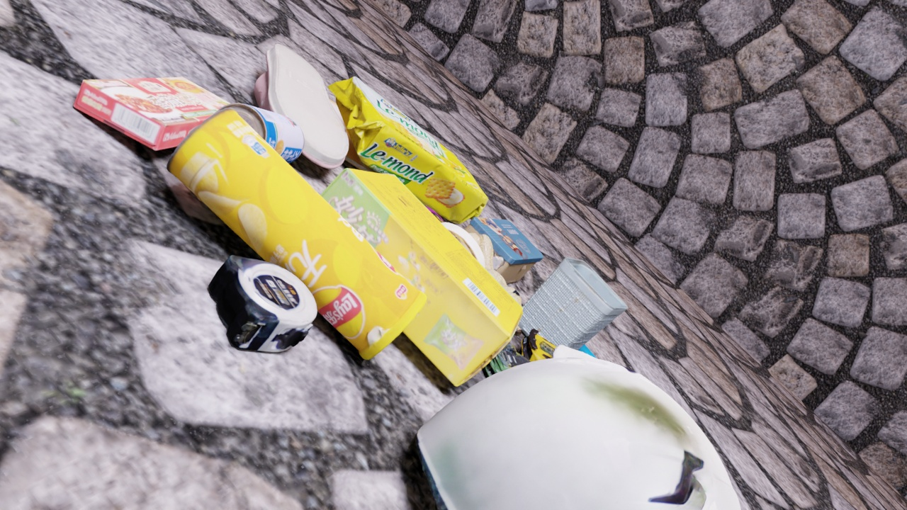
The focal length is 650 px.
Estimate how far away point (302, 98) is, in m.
0.79
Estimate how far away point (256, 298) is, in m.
0.44
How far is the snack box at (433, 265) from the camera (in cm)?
63.3
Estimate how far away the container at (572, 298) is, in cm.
85.1
